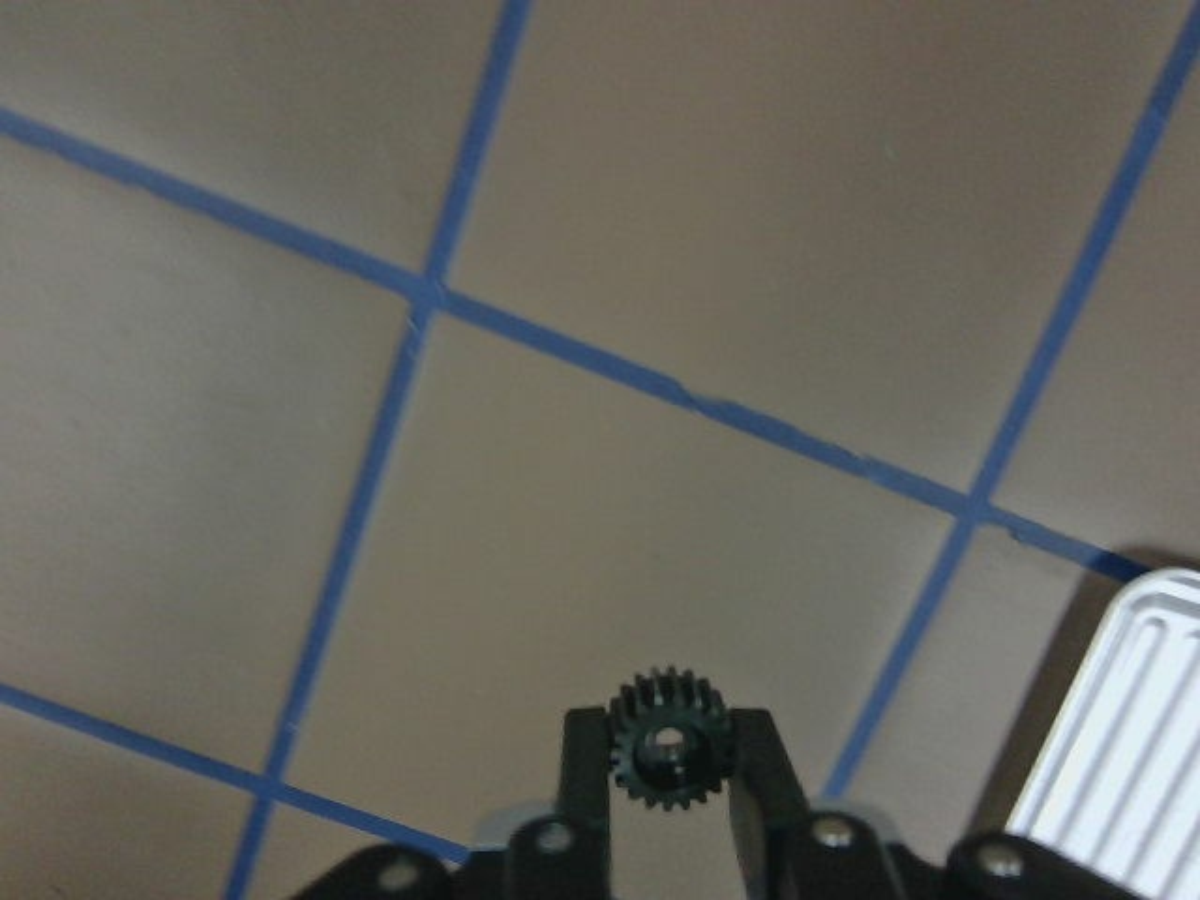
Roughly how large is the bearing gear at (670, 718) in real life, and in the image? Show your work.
Physical size ≈ 2.2 cm
Edge pixels: (668, 668), (674, 805)
Size in the image = √((674 − 668)² + (805 − 668)²) = 137 px
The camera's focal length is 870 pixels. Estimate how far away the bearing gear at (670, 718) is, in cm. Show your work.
Depth = focal length × physical size ÷ size in the image = 870 × 2.2 ÷ 137 = 14.0 cm
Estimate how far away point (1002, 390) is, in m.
0.350
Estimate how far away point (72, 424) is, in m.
0.363
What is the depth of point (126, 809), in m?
0.406
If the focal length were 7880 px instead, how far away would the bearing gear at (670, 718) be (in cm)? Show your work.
Depth = focal length × physical size ÷ size in the image = 7880 × 2.2 ÷ 137 = 126.5 cm
